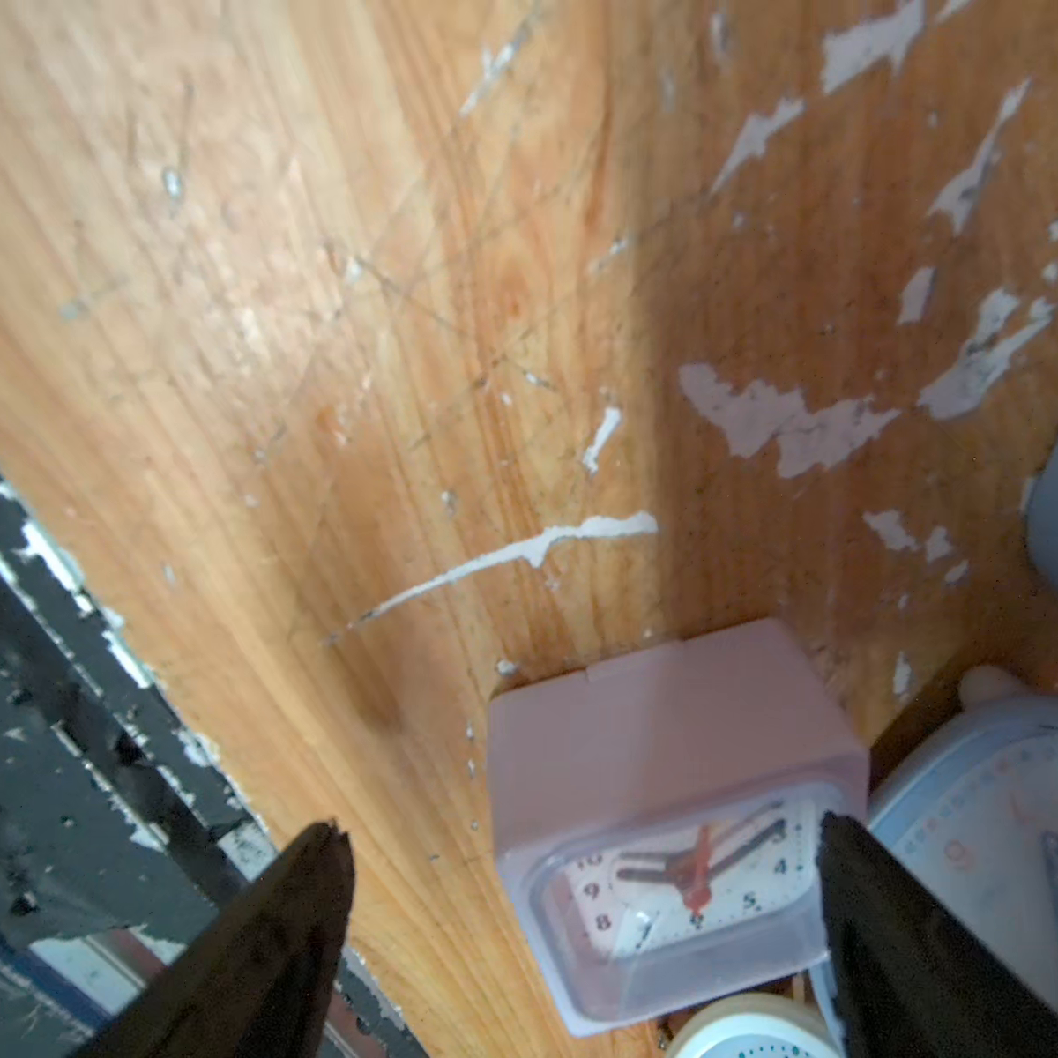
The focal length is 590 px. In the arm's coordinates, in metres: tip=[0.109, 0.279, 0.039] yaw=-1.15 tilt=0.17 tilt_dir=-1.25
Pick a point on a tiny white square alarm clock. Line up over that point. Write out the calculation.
Tiny white square alarm clock: at (672, 765)
Where the gripper would land: (584, 854)
Error right in the image: about 0.015 m
Error up in the image: about 0.012 m
Image right, in the arm's axes = (cos(yaw), sin(yaw)) = (cos(-1.15), sin(-1.15)) = (0.408, -0.913)
Image up, in the arm's axes = (-sin(yaw), cos(yaw)) = (0.913, 0.408)
Move = error right * image right + error up * image up = 0.015 * (0.408, -0.913) + 0.012 * (0.913, 0.408) = (0.017, -0.009) m
Target = tip + move = (0.109, 0.279) + (0.017, -0.009) = (0.126, 0.270) m
Length of the move = sqrt(0.017^2 + (-0.009)^2) = 0.019 m
Lined up to begin with (within 0.02 m)? 0.019 < 0.02, so yes
